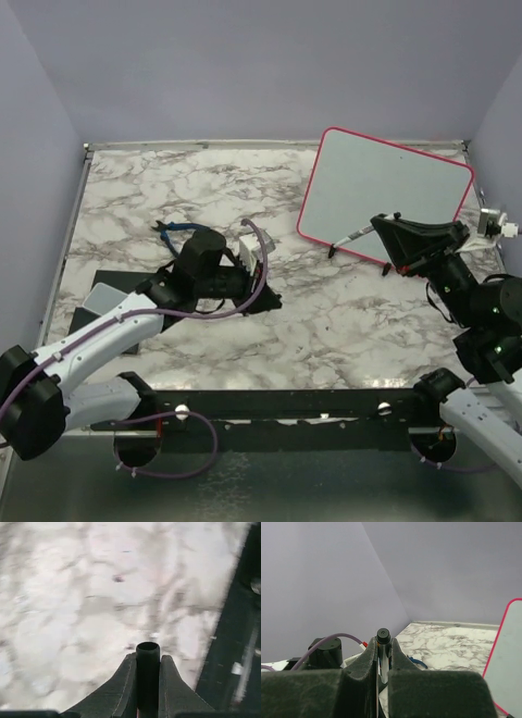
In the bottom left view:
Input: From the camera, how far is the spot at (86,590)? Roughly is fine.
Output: About 32 cm from the camera.
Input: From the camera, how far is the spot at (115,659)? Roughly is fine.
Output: About 32 cm from the camera.
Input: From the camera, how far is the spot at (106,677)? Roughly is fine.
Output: About 31 cm from the camera.
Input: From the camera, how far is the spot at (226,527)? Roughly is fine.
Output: About 42 cm from the camera.
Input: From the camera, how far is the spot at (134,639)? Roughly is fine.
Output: About 33 cm from the camera.
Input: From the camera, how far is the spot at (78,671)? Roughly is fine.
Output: About 30 cm from the camera.
